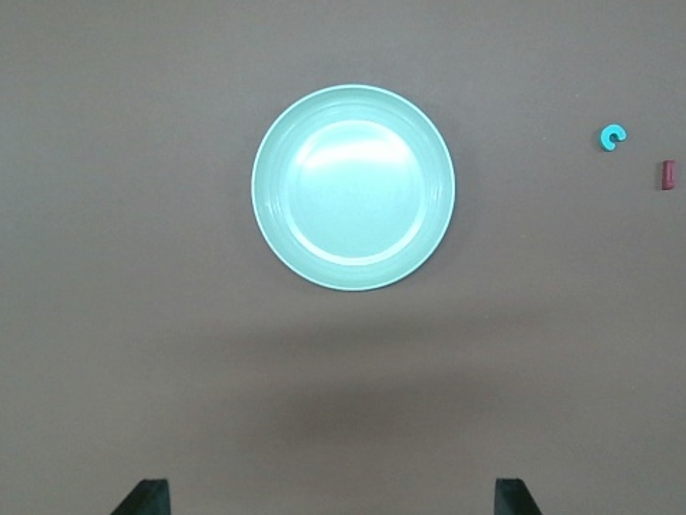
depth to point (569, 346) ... 56.6 cm
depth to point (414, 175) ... 54.9 cm
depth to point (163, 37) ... 55.5 cm
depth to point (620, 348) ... 56.4 cm
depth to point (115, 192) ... 57.4 cm
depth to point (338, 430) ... 58.8 cm
